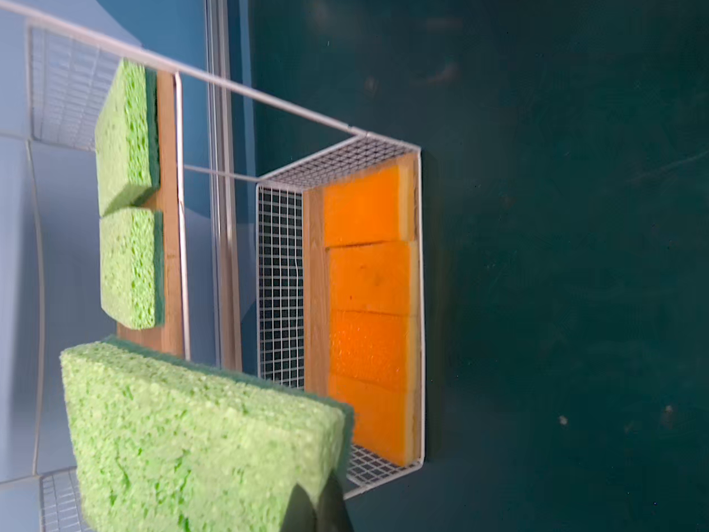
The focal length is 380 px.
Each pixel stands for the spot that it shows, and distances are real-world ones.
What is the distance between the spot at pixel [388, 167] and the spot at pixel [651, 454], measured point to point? 0.289 metres
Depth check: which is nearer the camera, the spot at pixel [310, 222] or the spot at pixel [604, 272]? the spot at pixel [604, 272]
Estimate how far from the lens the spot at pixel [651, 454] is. 0.264 metres
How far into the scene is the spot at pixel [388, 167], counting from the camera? 0.391 metres
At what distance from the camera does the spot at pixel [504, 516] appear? 0.328 metres
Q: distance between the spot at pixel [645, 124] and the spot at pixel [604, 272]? 0.092 metres
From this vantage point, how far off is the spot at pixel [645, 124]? 0.275 metres
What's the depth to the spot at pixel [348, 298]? 0.422 metres
